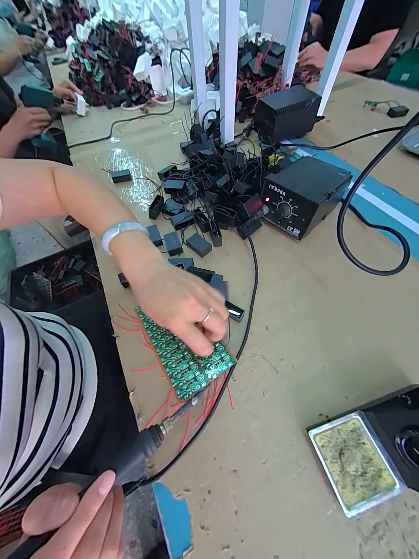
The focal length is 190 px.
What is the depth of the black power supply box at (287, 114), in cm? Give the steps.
Edges: (254, 114), (317, 114)
True size ≈ 19.0 cm
Apparent size = 317 − 254 = 63 px
Distance = focal length × true size / apparent size = 190 × 19.0 / 63 = 57.3 cm
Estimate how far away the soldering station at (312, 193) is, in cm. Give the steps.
Edges: (321, 160), (278, 228)
True size ≈ 16.2 cm
Apparent size = √((321 − 278)² + (228 − 160)²) = 80 px
Distance = focal length × true size / apparent size = 190 × 16.2 / 80 = 38.5 cm
